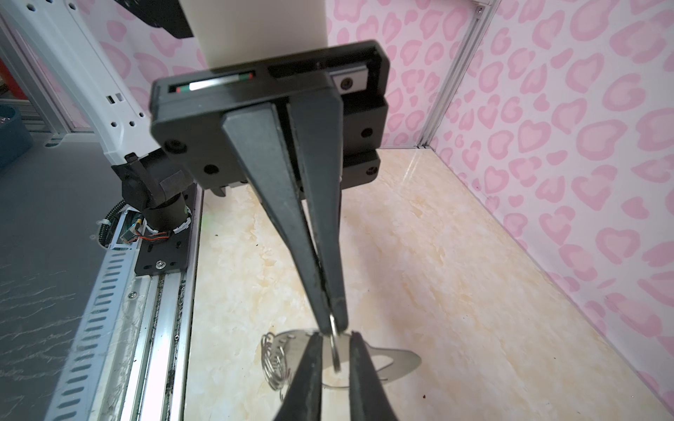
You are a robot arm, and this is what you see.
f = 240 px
The range offset of the surface at <185, 242> beyond the surface at <354, 385> is 33.6 centimeters.
In camera coordinates, the surface at <509, 279> has a depth of 50.1 centimeters.
Between the surface at <214, 402> and the surface at <376, 252>, the one lying at greater depth is the surface at <376, 252>.
Measured point to point, the surface at <185, 242> and the surface at <214, 402> are 23.5 centimeters apart.
Relative to the camera, the surface at <232, 126> sits at a depth of 8.5 centimeters.
